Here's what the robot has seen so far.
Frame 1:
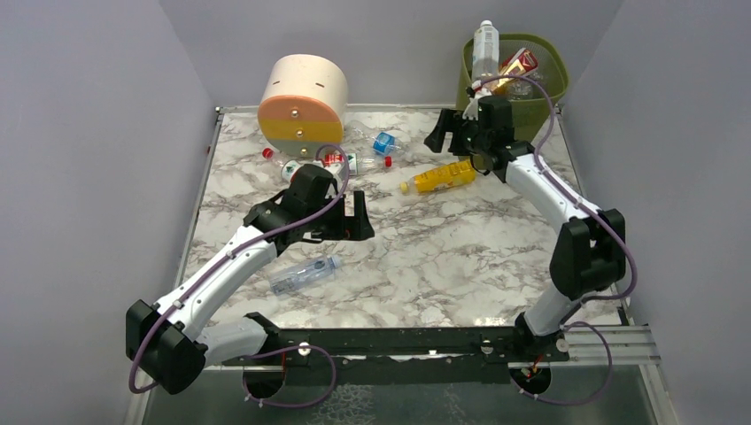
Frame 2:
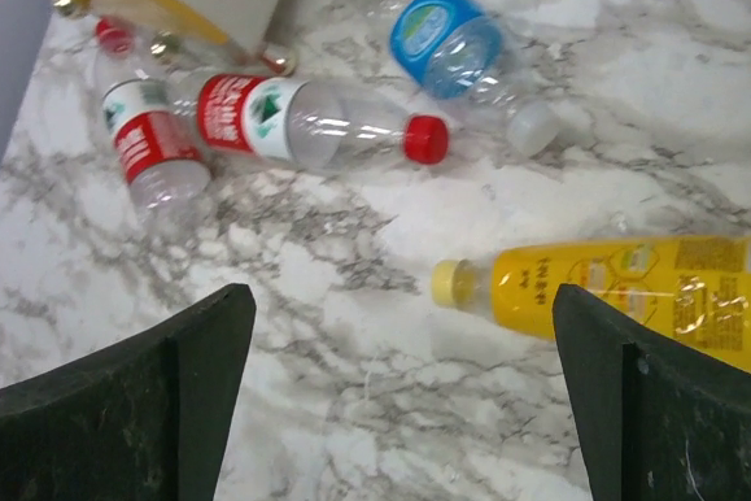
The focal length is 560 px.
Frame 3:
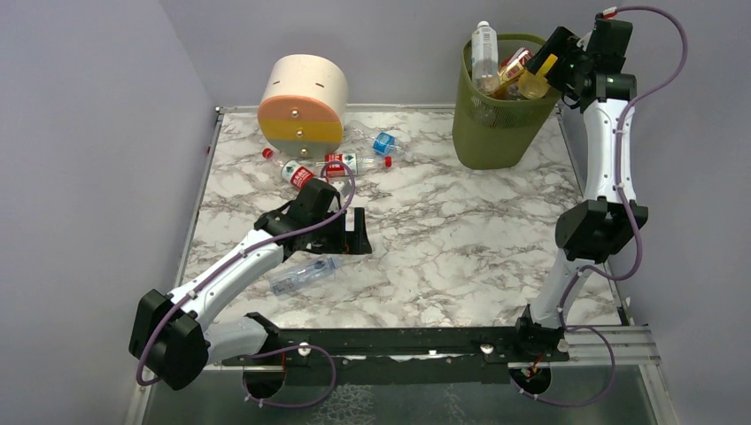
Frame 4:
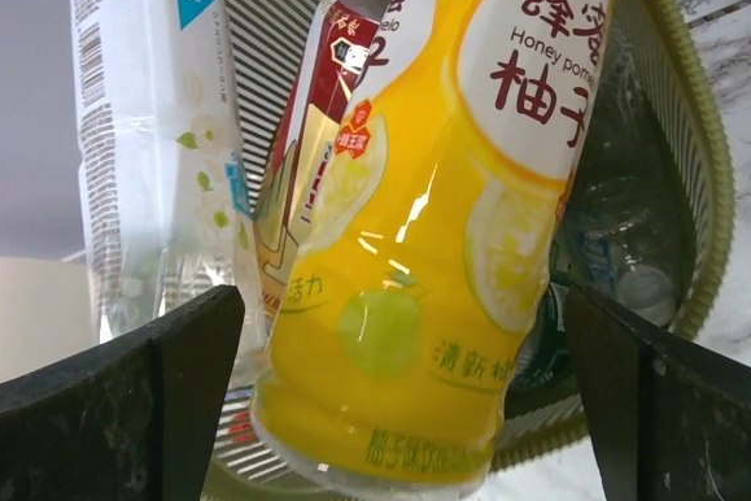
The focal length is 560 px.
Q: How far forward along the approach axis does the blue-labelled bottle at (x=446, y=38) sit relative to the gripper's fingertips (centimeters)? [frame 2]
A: 22.5 cm.
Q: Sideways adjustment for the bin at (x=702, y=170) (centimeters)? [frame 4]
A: Right by 8.6 cm.
